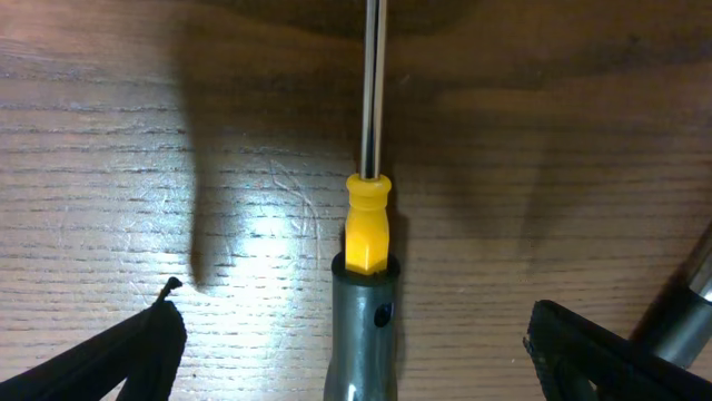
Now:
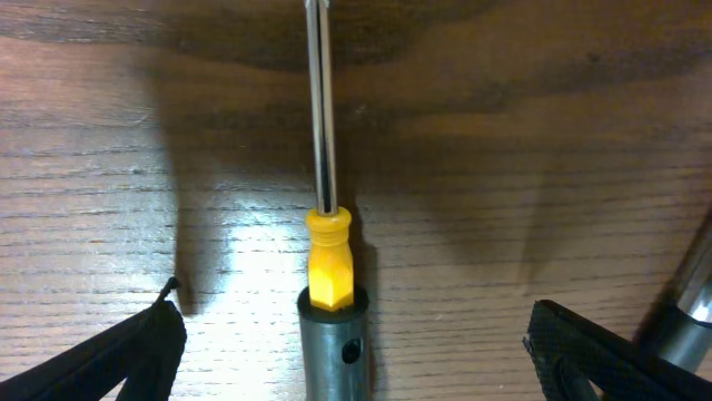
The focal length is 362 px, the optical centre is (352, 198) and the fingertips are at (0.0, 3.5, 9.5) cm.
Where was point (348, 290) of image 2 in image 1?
[383, 255]
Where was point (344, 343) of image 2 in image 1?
[377, 307]
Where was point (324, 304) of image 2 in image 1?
[359, 268]
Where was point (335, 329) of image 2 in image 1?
[369, 292]
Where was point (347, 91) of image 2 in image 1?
[394, 61]
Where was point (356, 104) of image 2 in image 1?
[402, 74]
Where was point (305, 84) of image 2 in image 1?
[357, 49]
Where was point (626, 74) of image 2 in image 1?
[663, 57]
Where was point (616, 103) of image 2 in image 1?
[651, 86]
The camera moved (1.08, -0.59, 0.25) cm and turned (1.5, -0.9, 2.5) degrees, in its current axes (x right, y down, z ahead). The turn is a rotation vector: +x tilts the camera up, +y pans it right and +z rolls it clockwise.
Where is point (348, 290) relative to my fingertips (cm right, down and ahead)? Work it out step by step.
In image 1: (383, 255)
Lens distortion: small
Corrected for the turn = (383, 255) rotated by (-1.5, 0.9, -2.5) degrees = (392, 263)
Shift in x = 392 − 348 = 44 px
Pixels from centre = 392 − 352 = 40 px
Depth = (focal length × move right − pixels from centre × move ahead) ÷ shift = (362 × 1.08 − 40 × 0.25) ÷ 44 = (390.96 − 10) ÷ 44 = 380.96 ÷ 44 = 8.7 cm
Right of the camera = (x − centre x) × depth ÷ focal length = (348 − 352) × 8.7 ÷ 362 = -0.1 cm
Down from the camera = (y − centre y) × depth ÷ focal length = (290 − 198) × 8.7 ÷ 362 = 2.2 cm
From the fingertips = (right, down, depth) − fingertips = (-0.1, 2.2, 8.7) − (0.0, 3.5, 9.5) = (-0.1, -1.3, -0.8) cm
Between the fingers? maybe
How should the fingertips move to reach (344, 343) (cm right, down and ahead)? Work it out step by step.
In image 1: (377, 307)
Lens distortion: small
Corrected for the turn = (377, 307) rotated by (-1.5, 0.9, -2.5) degrees = (388, 316)
Shift in x = 388 − 344 = 44 px
Pixels from centre = 388 − 352 = 36 px
Depth = (focal length × move right − pixels from centre × move ahead) ÷ shift = (362 × 1.08 − 36 × 0.25) ÷ 44 = (390.96 − 9) ÷ 44 = 381.96 ÷ 44 = 8.7 cm
Right of the camera = (x − centre x) × depth ÷ focal length = (344 − 352) × 8.7 ÷ 362 = -0.2 cm
Down from the camera = (y − centre y) × depth ÷ focal length = (343 − 198) × 8.7 ÷ 362 = 3.5 cm
From the fingertips = (right, down, depth) − fingertips = (-0.2, 3.5, 8.7) − (0.0, 3.5, 9.5) = (-0.2, 0.0, -0.8) cm
Between the fingers? yes
